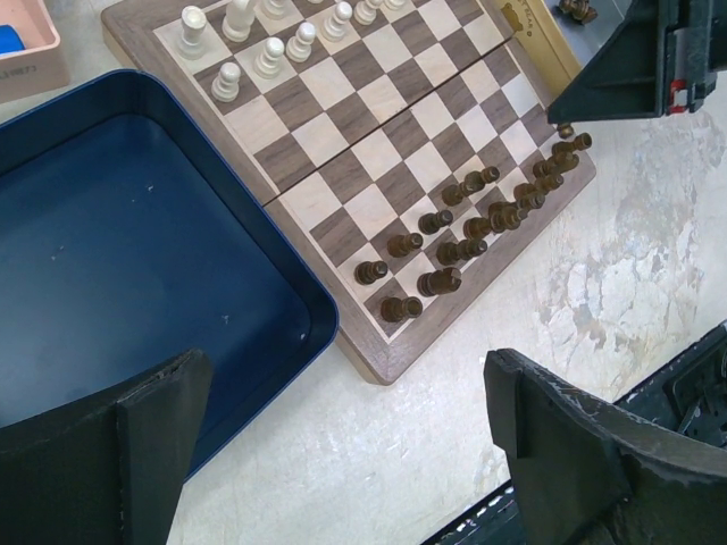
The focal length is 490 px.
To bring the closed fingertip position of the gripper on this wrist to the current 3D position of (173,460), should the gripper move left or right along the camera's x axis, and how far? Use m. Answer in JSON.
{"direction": "left", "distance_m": 0.043}

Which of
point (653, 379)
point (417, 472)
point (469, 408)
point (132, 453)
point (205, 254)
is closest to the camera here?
point (132, 453)

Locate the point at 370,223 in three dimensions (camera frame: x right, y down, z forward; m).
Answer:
(0.005, -0.034, 0.335)

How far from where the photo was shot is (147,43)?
29.0 cm

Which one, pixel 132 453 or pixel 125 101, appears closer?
pixel 132 453

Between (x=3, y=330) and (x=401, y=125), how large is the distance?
27.5 cm

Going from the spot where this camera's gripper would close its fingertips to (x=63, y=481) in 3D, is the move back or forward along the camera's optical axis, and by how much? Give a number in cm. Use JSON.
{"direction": "back", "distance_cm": 7.0}

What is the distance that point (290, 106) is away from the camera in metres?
0.322

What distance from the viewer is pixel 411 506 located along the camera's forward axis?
1.136 ft

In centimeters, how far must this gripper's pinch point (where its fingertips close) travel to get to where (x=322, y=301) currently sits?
15.4

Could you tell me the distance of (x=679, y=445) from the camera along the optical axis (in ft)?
0.247

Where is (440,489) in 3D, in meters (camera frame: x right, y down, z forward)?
(0.057, 0.161, 0.358)

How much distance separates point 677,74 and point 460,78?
15.3 centimetres

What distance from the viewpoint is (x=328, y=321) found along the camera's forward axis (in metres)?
0.296

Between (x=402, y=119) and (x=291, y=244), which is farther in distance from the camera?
(x=402, y=119)

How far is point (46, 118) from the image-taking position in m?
0.246

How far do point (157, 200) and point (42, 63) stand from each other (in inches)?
3.52

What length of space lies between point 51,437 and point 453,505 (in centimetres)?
33.8

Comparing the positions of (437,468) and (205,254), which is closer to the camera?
(205,254)

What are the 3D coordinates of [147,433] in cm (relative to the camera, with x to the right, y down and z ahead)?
(-4.7, 3.5, 10.6)

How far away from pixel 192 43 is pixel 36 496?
28.2cm

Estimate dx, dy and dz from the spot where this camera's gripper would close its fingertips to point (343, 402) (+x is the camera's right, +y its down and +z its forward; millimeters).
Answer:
(-10, 63, 188)

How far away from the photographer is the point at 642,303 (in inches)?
18.82

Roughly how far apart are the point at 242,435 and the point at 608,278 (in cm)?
36.2

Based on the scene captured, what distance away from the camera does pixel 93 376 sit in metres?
0.276

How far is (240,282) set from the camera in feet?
1.037

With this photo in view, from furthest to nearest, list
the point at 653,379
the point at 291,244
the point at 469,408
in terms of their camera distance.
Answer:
the point at 653,379
the point at 469,408
the point at 291,244
